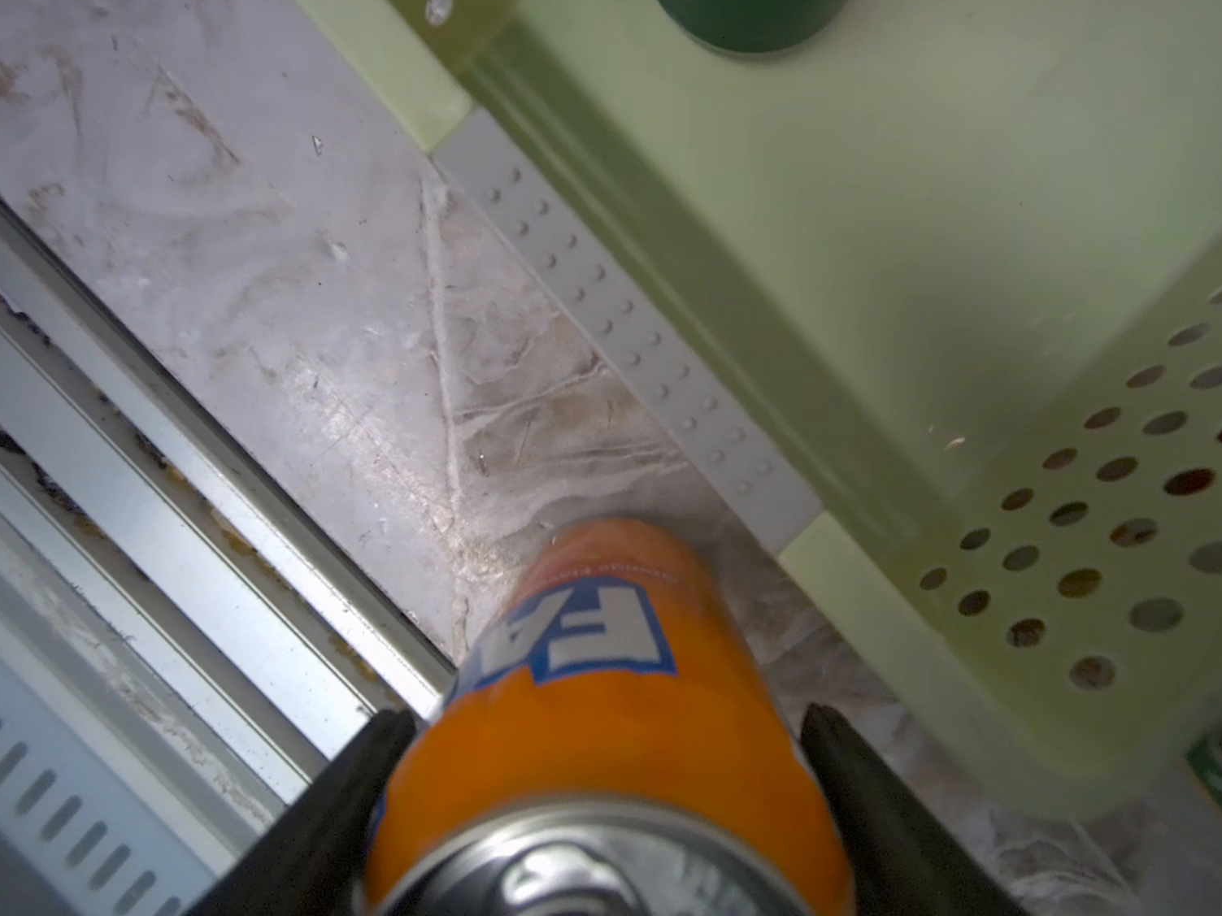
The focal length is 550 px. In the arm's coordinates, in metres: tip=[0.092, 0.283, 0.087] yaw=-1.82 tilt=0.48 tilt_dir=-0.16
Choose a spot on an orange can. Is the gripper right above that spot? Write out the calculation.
Orange can: pixel (541, 816)
Going straight down, the gripper lands at: (622, 604)
Error right in the picture ≈ -0.005 m
Error up in the picture ≈ 0.013 m (measured in the arm's xy plane; from this camera angle, the point appears below the landing spot)
Picture right, in the arm's axes = (cos(yaw), sin(yaw)) = (cos(-1.82), sin(-1.82)) = (-0.247, -0.969)
Picture up, in the arm's axes = (-sin(yaw), cos(yaw)) = (0.969, -0.247)
Move = error right × picture right + error up × picture up = -0.005 × (-0.247, -0.969) + 0.013 × (0.969, -0.247) = (0.014, 0.002) m
Goal = tip + move = (0.092, 0.283) + (0.014, 0.002) = (0.106, 0.285) m
Distance to move = √(0.014² + 0.002²) = 0.014 m
Lined up (within 0.02 m)? 0.014 < 0.02, so yes
